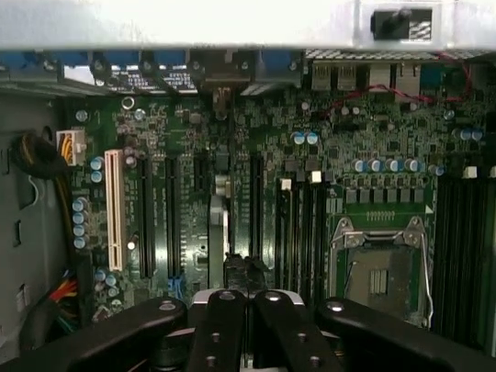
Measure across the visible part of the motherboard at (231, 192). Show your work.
Actual span ≈ 27.4 cm
Edge pixels: (73, 189), (437, 196)
Span in the image = sqrt((437 - 73)^2 + (196 - 189)^2) = 364 px
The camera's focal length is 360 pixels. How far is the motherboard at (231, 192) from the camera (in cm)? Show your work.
Distance = focal length * actual span / span in the image = 360 * 27.4 / 364 = 27.1 cm
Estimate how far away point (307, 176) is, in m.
0.258
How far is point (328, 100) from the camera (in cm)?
26.3
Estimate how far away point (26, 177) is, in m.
0.217
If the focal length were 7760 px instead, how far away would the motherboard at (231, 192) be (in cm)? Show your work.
Distance = focal length * actual span / span in the image = 7760 * 27.4 / 364 = 584.1 cm
